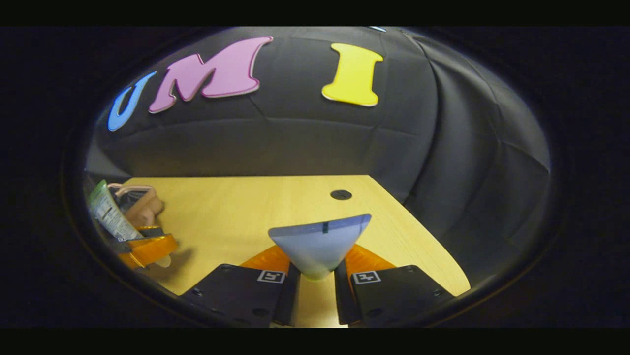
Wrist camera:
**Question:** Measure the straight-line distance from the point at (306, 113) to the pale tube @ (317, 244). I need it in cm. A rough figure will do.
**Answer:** 40

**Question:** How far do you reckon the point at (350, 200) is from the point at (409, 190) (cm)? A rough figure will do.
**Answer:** 48

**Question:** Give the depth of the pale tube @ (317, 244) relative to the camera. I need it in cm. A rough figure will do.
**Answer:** 7

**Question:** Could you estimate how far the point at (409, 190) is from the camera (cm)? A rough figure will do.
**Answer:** 68

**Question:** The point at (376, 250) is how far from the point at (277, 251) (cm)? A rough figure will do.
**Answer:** 20

